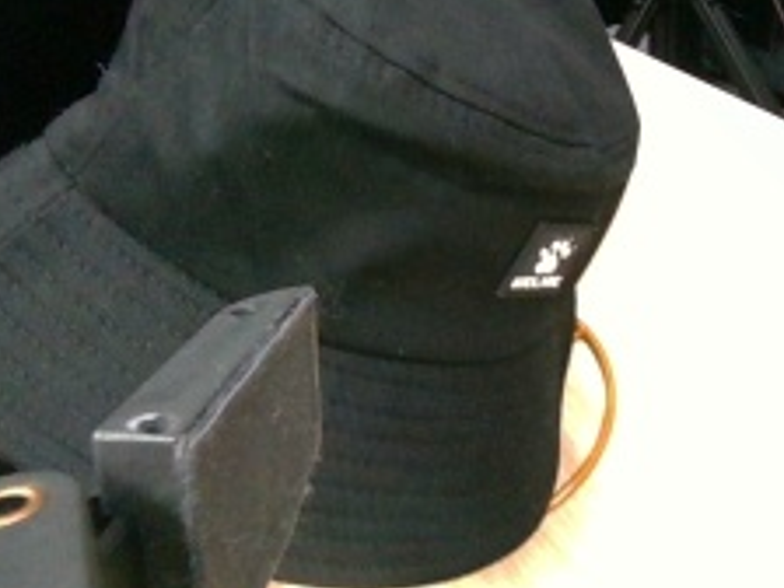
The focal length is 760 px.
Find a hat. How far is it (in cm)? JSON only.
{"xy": [358, 155], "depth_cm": 19.3}
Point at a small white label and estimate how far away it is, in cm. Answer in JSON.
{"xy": [544, 264], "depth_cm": 24.6}
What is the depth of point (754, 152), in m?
0.497
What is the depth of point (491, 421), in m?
0.256
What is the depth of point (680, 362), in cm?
39.0
